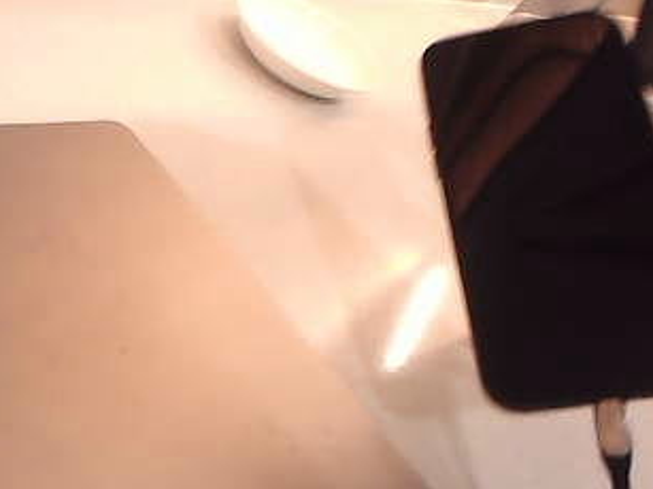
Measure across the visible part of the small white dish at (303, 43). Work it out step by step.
Actual size ≈ 9.5 cm
Opposite edges: (238, 2), (368, 89)
Size in pixels = √((368 − 238)² + (89 − 2)²) = 156 px
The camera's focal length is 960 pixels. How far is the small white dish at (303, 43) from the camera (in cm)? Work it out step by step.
Depth = focal length × actual size ÷ size in pixels = 960 × 9.5 ÷ 156 = 58.5 cm
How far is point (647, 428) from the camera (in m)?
0.482
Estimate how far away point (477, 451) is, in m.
0.406
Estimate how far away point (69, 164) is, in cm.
38.3
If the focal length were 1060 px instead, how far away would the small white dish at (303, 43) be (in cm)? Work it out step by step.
Depth = focal length × actual size ÷ size in pixels = 1060 × 9.5 ÷ 156 = 64.6 cm
